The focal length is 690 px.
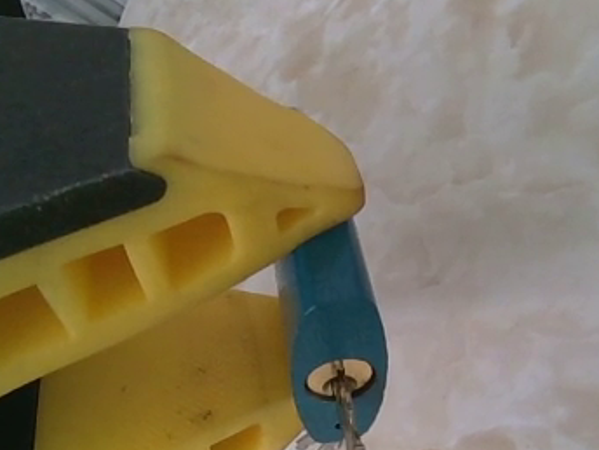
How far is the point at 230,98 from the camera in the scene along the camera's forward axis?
0.101m

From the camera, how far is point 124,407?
0.388 feet

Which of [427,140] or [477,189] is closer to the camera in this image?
[477,189]

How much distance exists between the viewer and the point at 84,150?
8.2 centimetres

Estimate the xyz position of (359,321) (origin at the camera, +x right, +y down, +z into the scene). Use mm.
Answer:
(9, 14, 98)

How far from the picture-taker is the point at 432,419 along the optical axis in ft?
0.793

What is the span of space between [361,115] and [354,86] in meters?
0.025

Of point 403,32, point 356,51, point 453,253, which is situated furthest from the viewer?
point 356,51

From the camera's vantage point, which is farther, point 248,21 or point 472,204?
point 248,21

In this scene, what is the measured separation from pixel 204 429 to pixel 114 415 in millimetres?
15

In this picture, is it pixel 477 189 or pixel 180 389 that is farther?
pixel 477 189

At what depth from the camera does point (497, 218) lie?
257 millimetres

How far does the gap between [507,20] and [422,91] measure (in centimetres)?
4.9

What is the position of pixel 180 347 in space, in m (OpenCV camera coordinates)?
(-0.022, 0.023, 0.127)

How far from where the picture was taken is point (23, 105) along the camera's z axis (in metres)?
0.089

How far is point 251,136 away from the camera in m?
0.096

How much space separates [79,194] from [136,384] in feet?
0.178

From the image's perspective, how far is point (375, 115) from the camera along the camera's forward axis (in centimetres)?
34.3

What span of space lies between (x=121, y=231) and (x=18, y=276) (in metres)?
0.012

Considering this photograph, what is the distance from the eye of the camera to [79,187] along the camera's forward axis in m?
0.077

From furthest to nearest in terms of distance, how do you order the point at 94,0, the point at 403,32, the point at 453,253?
the point at 94,0 > the point at 403,32 > the point at 453,253

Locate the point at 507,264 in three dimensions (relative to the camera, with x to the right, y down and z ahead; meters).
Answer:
(0.076, 0.014, 0.244)

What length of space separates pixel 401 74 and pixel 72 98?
0.269 meters
